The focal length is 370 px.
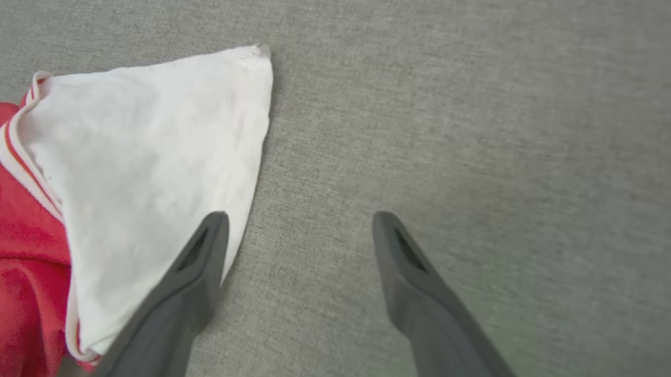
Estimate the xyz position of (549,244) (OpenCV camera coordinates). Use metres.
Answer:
(0.073, 0.019, 0.132)

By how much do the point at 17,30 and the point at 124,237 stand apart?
0.578 ft

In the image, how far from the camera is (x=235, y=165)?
0.152 m

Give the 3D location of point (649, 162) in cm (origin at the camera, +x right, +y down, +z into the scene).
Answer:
(10.8, -0.9, 13.4)

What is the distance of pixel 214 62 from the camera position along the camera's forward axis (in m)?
0.165

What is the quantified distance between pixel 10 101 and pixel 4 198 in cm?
8.5

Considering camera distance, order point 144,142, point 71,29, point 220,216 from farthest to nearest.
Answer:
1. point 71,29
2. point 144,142
3. point 220,216

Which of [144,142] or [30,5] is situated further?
[30,5]

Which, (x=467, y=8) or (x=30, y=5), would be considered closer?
(x=467, y=8)

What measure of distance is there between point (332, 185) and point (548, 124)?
0.082m

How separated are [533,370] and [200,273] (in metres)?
0.114

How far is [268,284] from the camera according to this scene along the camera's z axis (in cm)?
14.2

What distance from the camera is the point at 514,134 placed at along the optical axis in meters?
0.142

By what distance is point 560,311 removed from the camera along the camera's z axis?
0.127m

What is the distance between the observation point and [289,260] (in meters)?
0.143

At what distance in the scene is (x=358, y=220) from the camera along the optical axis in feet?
0.467

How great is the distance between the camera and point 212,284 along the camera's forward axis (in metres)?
0.083

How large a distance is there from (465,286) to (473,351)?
6.6 centimetres

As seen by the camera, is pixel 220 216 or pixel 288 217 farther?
pixel 288 217

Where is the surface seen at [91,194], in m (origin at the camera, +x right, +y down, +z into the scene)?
(-0.098, 0.002, 0.136)

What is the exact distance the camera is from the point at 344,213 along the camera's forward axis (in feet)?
0.471

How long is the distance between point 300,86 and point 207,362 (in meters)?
0.123

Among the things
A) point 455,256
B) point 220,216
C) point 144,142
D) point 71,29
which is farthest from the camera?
point 71,29
